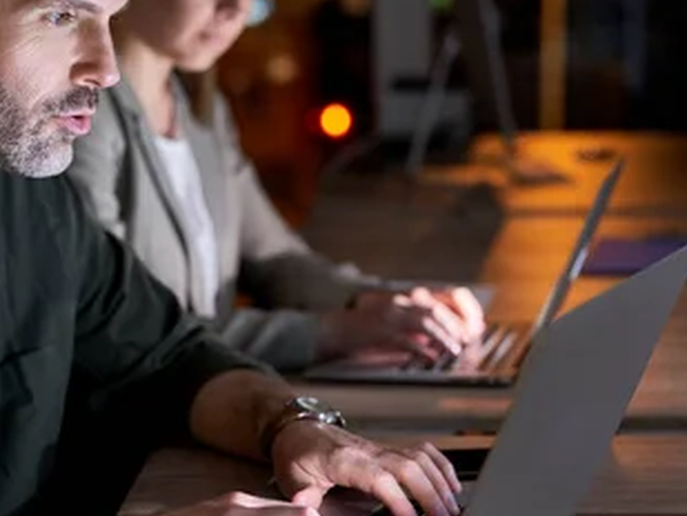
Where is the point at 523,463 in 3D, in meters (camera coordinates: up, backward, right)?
(-0.14, -1.22, 0.12)

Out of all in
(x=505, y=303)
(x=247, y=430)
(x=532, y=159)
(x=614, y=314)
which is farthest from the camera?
(x=532, y=159)

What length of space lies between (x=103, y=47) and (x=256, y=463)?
43cm

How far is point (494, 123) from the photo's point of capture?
4027 millimetres

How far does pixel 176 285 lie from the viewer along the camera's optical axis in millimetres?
2567

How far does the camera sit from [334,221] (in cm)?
356

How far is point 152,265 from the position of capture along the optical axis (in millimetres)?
2517

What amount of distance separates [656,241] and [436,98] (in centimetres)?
147

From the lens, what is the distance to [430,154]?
14.7ft

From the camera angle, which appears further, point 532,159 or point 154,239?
point 532,159

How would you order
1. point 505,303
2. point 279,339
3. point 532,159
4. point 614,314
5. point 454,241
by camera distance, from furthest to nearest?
point 532,159
point 454,241
point 505,303
point 279,339
point 614,314

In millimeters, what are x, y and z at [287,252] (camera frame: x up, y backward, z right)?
(9, -2876, -91)

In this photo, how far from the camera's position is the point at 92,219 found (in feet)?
6.54

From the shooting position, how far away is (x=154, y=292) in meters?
1.99

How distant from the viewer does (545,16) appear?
6.13 m

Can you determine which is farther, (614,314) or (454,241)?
(454,241)

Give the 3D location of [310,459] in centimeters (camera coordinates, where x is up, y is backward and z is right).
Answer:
(-18, -156, -3)

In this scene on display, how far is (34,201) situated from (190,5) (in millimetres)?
766

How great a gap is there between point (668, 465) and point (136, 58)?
1.24 m

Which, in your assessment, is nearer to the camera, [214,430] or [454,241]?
[214,430]

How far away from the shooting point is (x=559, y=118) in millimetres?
6119

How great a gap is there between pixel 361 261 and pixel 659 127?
3.37 m

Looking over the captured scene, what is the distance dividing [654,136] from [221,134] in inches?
98.2
